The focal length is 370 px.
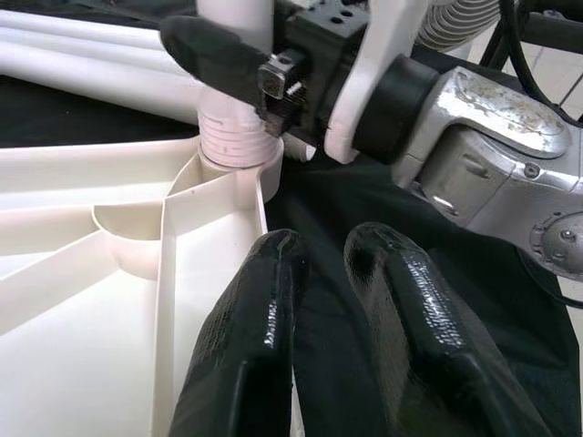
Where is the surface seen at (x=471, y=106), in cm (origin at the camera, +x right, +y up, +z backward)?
(6.3, 4.0, -13.2)

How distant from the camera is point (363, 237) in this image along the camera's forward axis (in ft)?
0.301

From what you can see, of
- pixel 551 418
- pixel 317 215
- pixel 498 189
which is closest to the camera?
pixel 498 189

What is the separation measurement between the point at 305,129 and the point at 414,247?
9.6 centimetres

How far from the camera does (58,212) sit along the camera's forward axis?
195 millimetres

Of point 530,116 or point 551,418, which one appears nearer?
point 530,116

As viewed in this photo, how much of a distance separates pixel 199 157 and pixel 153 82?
0.090 m

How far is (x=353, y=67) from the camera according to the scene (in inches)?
5.38

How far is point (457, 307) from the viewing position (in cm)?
6.3

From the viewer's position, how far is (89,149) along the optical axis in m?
0.231

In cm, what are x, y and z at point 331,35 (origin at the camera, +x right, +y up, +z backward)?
(1.3, 6.6, -13.4)

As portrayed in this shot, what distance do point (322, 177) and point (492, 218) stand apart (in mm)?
149

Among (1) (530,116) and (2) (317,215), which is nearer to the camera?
(1) (530,116)

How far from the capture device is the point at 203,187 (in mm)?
215

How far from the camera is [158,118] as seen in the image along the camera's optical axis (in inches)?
11.41

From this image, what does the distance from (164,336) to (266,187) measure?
11.1cm

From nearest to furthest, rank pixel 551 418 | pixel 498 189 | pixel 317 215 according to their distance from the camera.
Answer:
pixel 498 189
pixel 551 418
pixel 317 215

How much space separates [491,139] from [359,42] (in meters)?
0.060

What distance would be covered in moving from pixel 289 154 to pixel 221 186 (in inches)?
2.64

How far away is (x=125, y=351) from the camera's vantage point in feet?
0.570

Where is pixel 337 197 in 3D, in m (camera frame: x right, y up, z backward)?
(0.031, 0.015, -0.268)

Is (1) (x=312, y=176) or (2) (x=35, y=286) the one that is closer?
(2) (x=35, y=286)

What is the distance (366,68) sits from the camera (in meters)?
0.135
